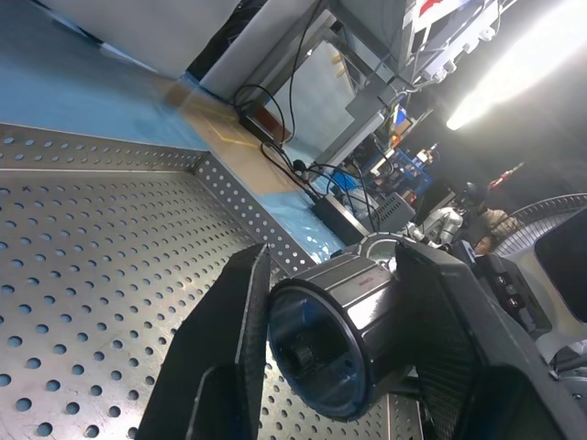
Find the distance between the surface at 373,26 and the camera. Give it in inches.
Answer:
Roughly 35.0 in.
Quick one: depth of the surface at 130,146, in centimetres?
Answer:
Roughly 36.1 cm.
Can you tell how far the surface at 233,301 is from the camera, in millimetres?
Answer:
Roughly 75 mm.
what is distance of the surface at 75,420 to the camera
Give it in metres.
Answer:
Roughly 0.169 m.
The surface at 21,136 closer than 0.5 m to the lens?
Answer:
Yes.
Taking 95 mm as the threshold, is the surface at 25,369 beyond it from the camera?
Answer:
Yes.
